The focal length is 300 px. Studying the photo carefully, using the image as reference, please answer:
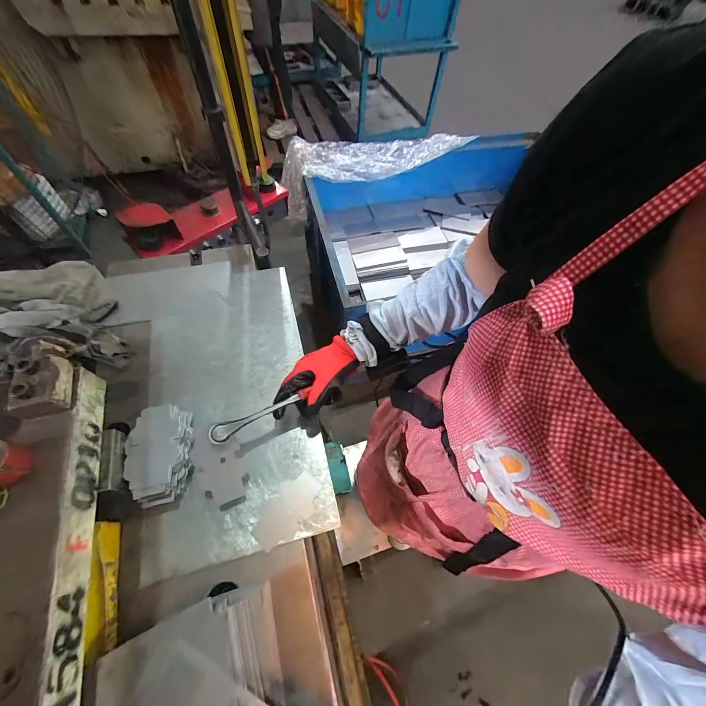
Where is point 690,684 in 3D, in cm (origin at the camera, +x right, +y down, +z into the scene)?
(22.8, 22.4, 20.6)

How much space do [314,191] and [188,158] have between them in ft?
4.486

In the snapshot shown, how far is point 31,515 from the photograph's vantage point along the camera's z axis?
307 millimetres

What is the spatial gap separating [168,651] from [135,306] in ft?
1.707

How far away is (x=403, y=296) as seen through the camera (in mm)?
427

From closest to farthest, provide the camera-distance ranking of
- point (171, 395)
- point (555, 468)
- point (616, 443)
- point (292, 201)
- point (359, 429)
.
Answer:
point (616, 443), point (555, 468), point (171, 395), point (359, 429), point (292, 201)

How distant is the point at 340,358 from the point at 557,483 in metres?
0.295

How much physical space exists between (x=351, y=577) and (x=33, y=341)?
1.136 meters

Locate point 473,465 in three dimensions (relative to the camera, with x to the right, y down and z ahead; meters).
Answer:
(0.112, 0.104, 0.283)

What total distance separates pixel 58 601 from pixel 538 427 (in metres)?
0.439

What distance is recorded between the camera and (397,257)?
5.334 ft

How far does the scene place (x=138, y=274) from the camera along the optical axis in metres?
0.625

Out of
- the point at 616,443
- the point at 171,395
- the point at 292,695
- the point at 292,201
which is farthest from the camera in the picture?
the point at 292,201

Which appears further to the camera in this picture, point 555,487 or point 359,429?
point 359,429

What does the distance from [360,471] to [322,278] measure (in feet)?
3.326

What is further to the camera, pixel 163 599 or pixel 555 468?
pixel 163 599

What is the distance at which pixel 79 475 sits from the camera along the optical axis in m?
0.337

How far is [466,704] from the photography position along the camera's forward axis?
3.452ft

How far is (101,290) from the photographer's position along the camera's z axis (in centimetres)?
57.6

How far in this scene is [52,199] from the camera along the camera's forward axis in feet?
6.056

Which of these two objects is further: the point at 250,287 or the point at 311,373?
the point at 250,287

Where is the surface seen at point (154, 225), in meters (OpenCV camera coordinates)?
(-0.597, -0.384, 0.918)

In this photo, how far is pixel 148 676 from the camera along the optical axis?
0.957 feet
